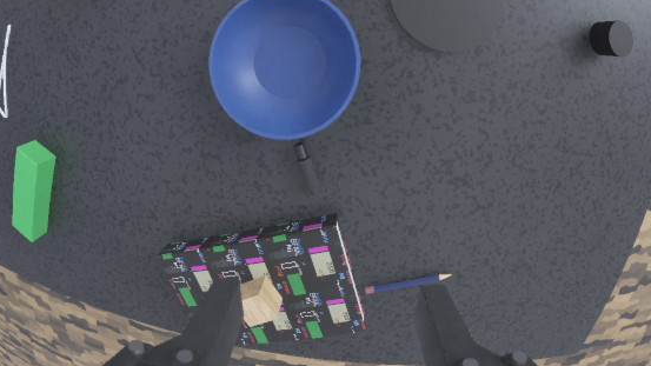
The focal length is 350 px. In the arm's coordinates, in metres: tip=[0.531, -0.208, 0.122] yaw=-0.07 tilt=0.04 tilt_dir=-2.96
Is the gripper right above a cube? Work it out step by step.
Cube: pixel (260, 301)
Going straight down, the gripper lands at: (342, 156)
Gap right in the image ≈ -0.065 m
Gap up in the image ≈ -0.119 m
Image right, in the arm's axes = (cos(yaw), sin(yaw)) = (cos(-0.07), sin(-0.07)) = (0.998, -0.070)
Image up, in the arm's axes = (-sin(yaw), cos(yaw)) = (0.070, 0.998)
Move = gap right × image right + gap up × image up = -0.065 × (0.998, -0.070) + (-0.119) × (0.070, 0.998) = (-0.073, -0.114) m
New position = tip + move = (0.531, -0.208) + (-0.073, -0.114) = (0.458, -0.322) m
Length of the move = √((-0.073)² + (-0.114)²) = 0.135 m
Lined up (within 0.02 m)? 0.135 ≥ 0.02, so no
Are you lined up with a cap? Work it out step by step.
Cap: pixel (611, 38)
Going straight down, the gripper lands at: (342, 156)
Gap right in the image ≈ 0.232 m
Gap up in the image ≈ 0.127 m
Image right, in the arm's axes = (cos(yaw), sin(yaw)) = (cos(-0.07), sin(-0.07)) = (0.998, -0.070)
Image up, in the arm's axes = (-sin(yaw), cos(yaw)) = (0.070, 0.998)
Move = gap right × image right + gap up × image up = 0.232 × (0.998, -0.070) + 0.127 × (0.070, 0.998) = (0.240, 0.111) m
New position = tip + move = (0.531, -0.208) + (0.240, 0.111) = (0.771, -0.097) m
Length of the move = √(0.240² + 0.111²) = 0.264 m
Lined up (within 0.02 m)? 0.264 ≥ 0.02, so no
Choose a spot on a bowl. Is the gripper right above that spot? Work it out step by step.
Bowl: pixel (284, 62)
Going straight down, the gripper lands at: (342, 156)
Gap right in the image ≈ -0.049 m
Gap up in the image ≈ 0.079 m
Image right, in the arm's axes = (cos(yaw), sin(yaw)) = (cos(-0.07), sin(-0.07)) = (0.998, -0.070)
Image up, in the arm's axes = (-sin(yaw), cos(yaw)) = (0.070, 0.998)
Move = gap right × image right + gap up × image up = -0.049 × (0.998, -0.070) + 0.079 × (0.070, 0.998) = (-0.043, 0.082) m
New position = tip + move = (0.531, -0.208) + (-0.043, 0.082) = (0.488, -0.126) m
Length of the move = √((-0.043)² + 0.082²) = 0.093 m
Lined up (within 0.02 m)? 0.093 ≥ 0.02, so no
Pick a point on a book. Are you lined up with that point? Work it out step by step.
Book: pixel (290, 268)
Going straight down, the gripper lands at: (342, 156)
Gap right in the image ≈ -0.043 m
Gap up in the image ≈ -0.101 m
Image right, in the arm's axes = (cos(yaw), sin(yaw)) = (cos(-0.07), sin(-0.07)) = (0.998, -0.070)
Image up, in the arm's axes = (-sin(yaw), cos(yaw)) = (0.070, 0.998)
Move = gap right × image right + gap up × image up = -0.043 × (0.998, -0.070) + (-0.101) × (0.070, 0.998) = (-0.050, -0.098) m
New position = tip + move = (0.531, -0.208) + (-0.050, -0.098) = (0.481, -0.306) m
Length of the move = √((-0.050)² + (-0.098)²) = 0.110 m
Lined up (within 0.02 m)? 0.110 ≥ 0.02, so no
